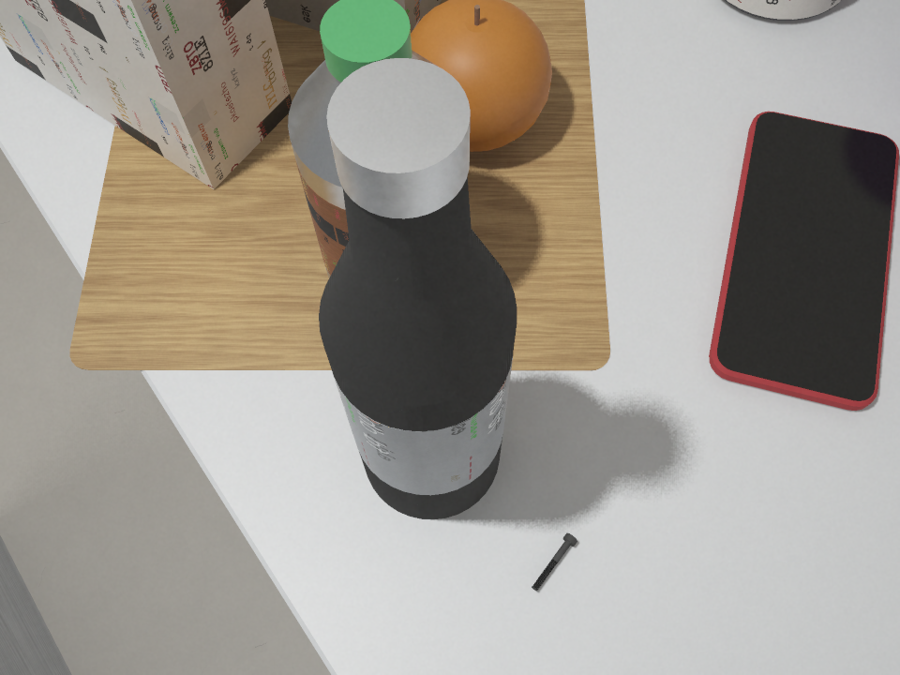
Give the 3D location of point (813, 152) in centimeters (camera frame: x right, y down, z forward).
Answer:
(18.2, -9.3, 45.4)

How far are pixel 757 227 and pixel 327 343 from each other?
256 millimetres

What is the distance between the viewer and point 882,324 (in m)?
0.414

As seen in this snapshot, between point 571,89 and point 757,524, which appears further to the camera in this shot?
point 571,89

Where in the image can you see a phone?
(808,262)

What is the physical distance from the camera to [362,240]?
21.5cm

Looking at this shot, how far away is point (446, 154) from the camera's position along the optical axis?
7.28 inches

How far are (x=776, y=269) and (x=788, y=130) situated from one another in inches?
3.24

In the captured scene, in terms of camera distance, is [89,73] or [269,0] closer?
[89,73]

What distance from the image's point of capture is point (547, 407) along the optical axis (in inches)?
16.03

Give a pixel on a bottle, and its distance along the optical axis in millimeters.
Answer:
(415,293), 229 millimeters

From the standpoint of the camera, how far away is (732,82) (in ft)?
1.587

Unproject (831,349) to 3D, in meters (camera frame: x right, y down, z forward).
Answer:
(0.172, 0.005, 0.409)

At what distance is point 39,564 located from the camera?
1.031 m

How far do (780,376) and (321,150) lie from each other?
0.225 meters

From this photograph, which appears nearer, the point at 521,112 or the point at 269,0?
the point at 521,112

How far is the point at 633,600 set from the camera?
1.219 feet

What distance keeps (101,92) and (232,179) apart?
74 mm

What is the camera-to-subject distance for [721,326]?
414 millimetres
